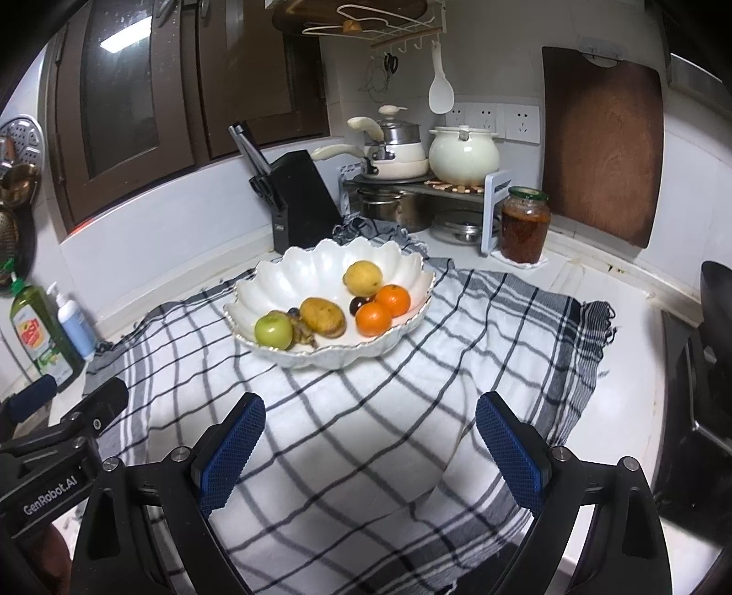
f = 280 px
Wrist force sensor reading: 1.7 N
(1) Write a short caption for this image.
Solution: A gripper faces a bowl of fruit on a kitchen counter.
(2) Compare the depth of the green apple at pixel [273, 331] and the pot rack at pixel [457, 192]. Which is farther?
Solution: pot rack
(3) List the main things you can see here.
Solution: A scalloped bowl of fruit, a checked cloth, a knife block, pots, a jar, bottles, a wooden board, cabinets and a gripper are in view.
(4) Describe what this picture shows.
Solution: A black gripper with blue pads reaches over a kitchen counter where a white bowl of fruit sits on a checked cloth, with pots and a knife block behind it.
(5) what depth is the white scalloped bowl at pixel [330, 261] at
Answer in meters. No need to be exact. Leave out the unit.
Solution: 0.49
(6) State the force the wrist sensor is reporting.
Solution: 1.7 N
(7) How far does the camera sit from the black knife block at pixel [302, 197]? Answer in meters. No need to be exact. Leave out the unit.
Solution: 0.57
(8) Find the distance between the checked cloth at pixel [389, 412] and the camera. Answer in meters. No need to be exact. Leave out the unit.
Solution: 0.28
